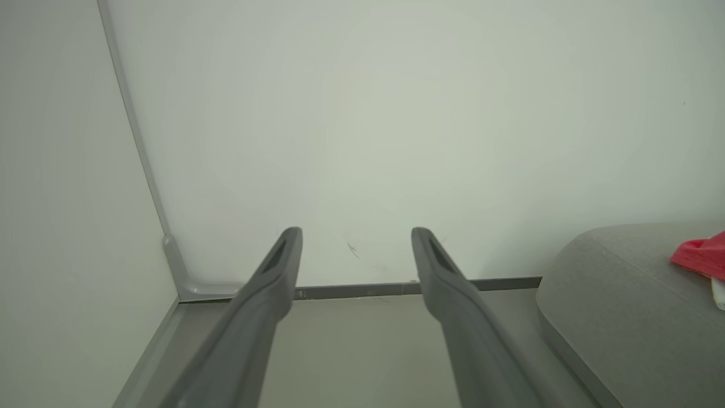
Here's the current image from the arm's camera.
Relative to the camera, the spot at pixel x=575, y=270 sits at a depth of 24 inches.
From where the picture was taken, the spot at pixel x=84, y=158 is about 20 inches away.
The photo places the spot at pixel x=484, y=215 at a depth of 32 inches.
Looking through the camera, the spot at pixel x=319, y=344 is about 29 inches away.
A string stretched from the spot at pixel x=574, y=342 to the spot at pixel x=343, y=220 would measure 25 inches.
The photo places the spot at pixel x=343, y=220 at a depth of 31 inches.
